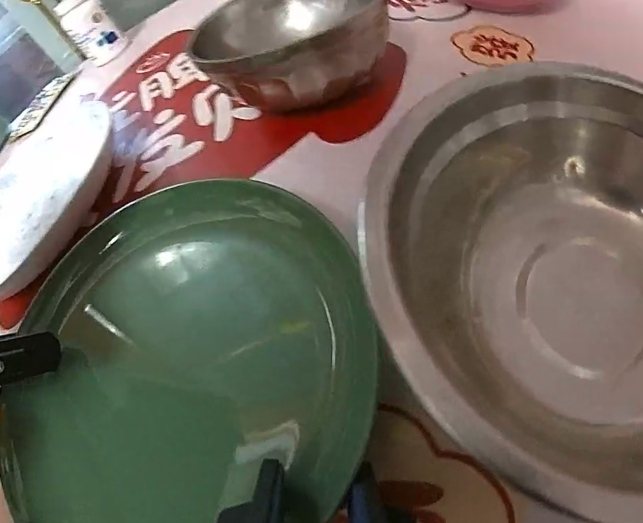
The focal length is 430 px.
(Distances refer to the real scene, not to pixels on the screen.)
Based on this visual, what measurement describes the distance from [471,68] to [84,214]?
241 mm

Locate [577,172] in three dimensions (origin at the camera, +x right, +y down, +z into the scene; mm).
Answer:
(94, -39, 136)

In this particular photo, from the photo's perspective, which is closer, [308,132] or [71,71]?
[308,132]

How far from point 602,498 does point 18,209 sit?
395 millimetres

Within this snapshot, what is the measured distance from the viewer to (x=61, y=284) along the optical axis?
0.591ft

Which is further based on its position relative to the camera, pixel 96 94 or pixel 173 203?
pixel 96 94

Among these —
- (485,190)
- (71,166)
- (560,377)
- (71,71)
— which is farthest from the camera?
(71,71)

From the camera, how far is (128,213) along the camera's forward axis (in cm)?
18.5

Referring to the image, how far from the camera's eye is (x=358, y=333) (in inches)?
5.25

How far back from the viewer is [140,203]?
0.604 ft

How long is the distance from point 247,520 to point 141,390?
8.8 centimetres

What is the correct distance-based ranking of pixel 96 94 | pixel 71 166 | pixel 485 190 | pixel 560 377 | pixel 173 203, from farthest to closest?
pixel 96 94
pixel 71 166
pixel 173 203
pixel 485 190
pixel 560 377

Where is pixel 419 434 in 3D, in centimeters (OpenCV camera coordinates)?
(3.2, 5.5, 12.6)

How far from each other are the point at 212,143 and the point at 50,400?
16.6 cm

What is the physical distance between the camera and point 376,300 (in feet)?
0.33

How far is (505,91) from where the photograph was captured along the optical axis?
127 mm

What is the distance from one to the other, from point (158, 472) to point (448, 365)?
10.8 cm

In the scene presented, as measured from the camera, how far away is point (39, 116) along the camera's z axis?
15.88 inches

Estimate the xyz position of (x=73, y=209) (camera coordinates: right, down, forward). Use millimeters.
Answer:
(-140, -37, 213)

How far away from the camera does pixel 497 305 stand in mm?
136

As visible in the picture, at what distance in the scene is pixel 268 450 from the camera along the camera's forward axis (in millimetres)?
126

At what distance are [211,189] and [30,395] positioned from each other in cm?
12.6

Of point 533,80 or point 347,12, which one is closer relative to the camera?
point 533,80
